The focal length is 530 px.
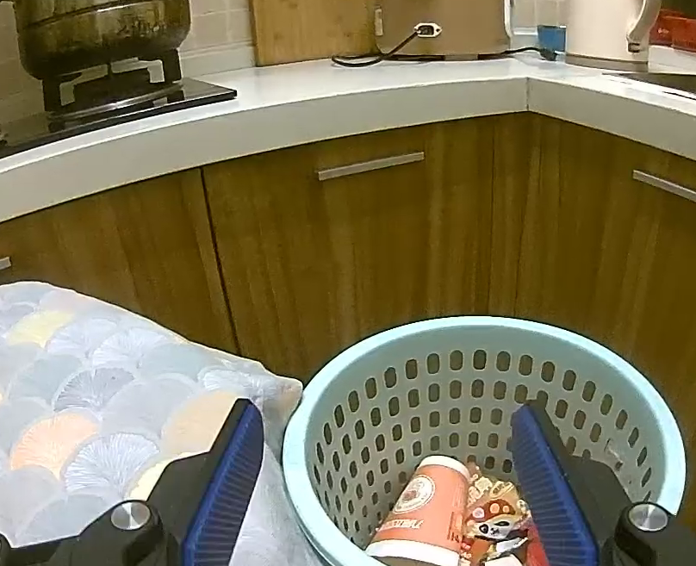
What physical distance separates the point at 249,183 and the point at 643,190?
46.0 cm

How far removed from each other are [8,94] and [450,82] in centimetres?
85.4

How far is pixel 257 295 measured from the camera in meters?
0.640

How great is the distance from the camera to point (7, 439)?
26.7 centimetres

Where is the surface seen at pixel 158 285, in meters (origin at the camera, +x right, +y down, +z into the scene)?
(-0.215, 0.003, 0.577)

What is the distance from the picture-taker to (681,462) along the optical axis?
278 mm

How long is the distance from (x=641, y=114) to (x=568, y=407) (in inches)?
13.49

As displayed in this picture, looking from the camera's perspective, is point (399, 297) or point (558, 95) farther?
point (399, 297)

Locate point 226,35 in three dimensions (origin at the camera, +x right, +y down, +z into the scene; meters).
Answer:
(-0.262, -0.514, 1.006)

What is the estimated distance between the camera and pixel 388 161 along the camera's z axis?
63.6 cm

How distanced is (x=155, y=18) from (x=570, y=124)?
588mm

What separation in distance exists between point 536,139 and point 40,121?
2.380 ft

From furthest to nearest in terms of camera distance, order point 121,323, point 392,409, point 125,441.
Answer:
1. point 392,409
2. point 121,323
3. point 125,441

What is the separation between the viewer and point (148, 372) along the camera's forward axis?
32.0 centimetres

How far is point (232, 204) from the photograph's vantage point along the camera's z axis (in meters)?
0.577

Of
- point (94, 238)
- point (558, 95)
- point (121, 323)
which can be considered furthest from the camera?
point (558, 95)

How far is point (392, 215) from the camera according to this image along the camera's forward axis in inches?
26.76

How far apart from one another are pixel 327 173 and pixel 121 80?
0.388m

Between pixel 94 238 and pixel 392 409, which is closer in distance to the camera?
pixel 392 409

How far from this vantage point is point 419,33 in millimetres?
833

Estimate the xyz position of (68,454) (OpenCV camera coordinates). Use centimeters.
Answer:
(-15.9, 9.5, 25.9)

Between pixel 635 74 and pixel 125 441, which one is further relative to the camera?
pixel 635 74

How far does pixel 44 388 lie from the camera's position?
0.308 m
